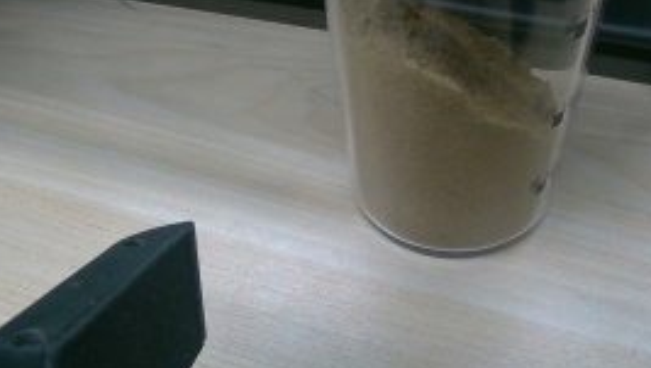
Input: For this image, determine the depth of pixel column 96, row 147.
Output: Around 202 mm
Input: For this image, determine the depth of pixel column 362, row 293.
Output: Around 144 mm
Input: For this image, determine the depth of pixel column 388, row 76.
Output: Around 116 mm
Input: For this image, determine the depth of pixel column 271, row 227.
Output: Around 165 mm
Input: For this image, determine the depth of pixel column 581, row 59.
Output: Around 117 mm
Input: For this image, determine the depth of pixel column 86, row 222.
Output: Around 176 mm
